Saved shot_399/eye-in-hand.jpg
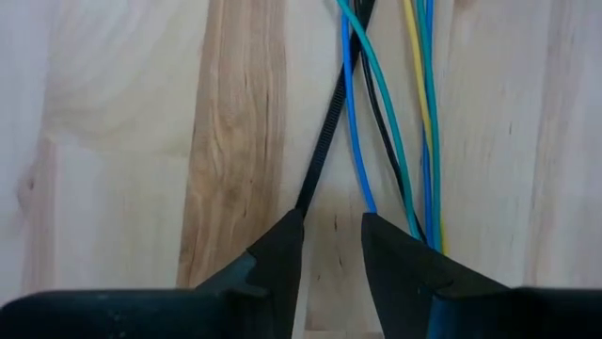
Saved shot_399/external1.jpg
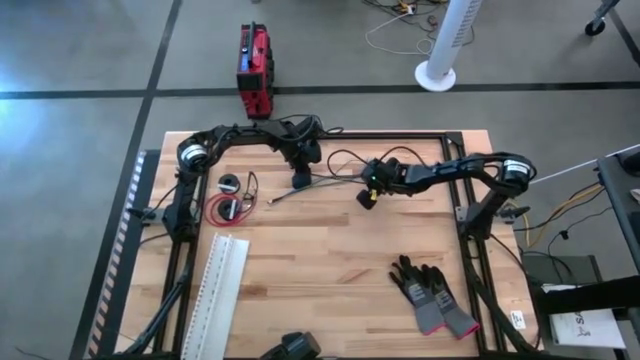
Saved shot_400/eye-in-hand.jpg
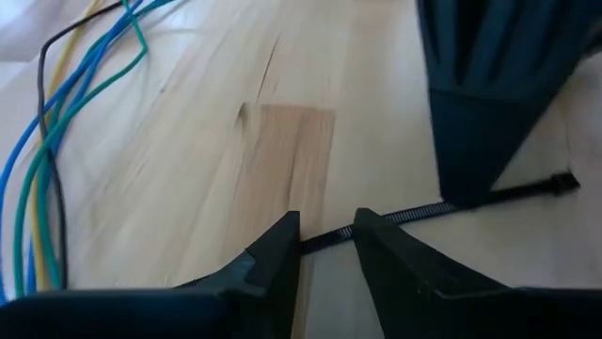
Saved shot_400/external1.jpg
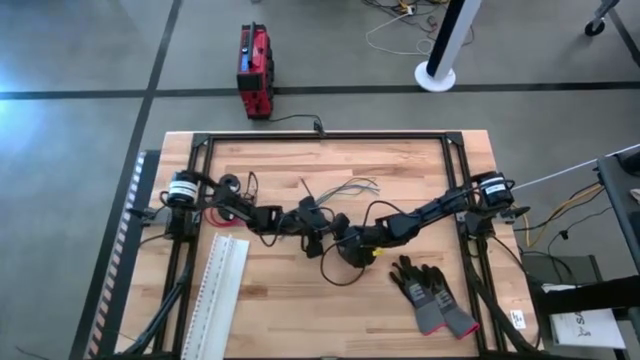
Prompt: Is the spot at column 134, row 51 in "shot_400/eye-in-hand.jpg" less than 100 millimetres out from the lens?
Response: no

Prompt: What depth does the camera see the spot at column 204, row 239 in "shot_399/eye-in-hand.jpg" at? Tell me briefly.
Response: Approximately 108 millimetres.

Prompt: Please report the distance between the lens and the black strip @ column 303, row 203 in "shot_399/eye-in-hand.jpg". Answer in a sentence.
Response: The black strip @ column 303, row 203 in "shot_399/eye-in-hand.jpg" sits about 106 millimetres away.

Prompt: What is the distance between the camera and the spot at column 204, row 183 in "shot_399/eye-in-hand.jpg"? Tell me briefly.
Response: Depth: 104 millimetres.

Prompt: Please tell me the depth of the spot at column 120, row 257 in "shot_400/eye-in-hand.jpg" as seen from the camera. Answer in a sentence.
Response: The depth is 130 millimetres.

